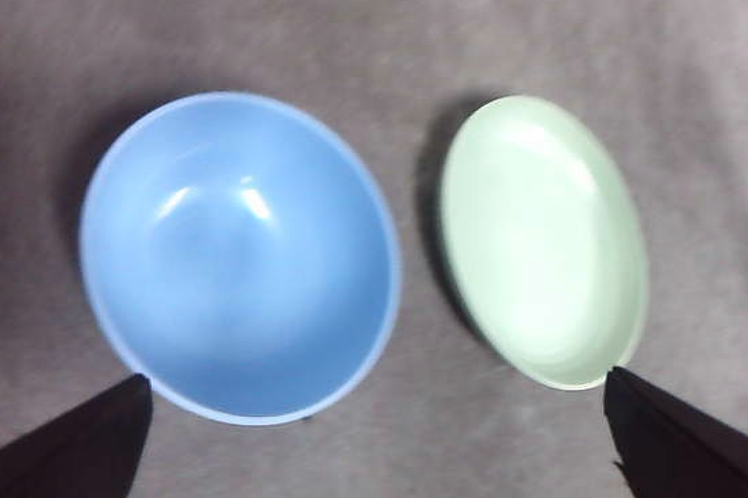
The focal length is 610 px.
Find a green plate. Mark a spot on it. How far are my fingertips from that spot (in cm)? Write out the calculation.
Where the fingertips would meet: pixel (385, 387), depth ≈ 12.3 cm
Green plate: pixel (543, 238), depth ≈ 43.7 cm
Forward = object depth − fingertip depth = 43.7 − 12.3 = 31.4 cm
Right of the fingertips ≈ 11.5 cm
Down from the fingertips ≈ -3.1 cm
Distance = √(forward² + right² + down²) = √(31.4² + 11.5² + (-3.1)²) = 33.6 cm
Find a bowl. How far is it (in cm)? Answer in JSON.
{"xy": [240, 252], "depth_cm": 30.1}
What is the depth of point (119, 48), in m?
0.293
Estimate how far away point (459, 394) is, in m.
0.364
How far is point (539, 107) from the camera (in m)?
0.439
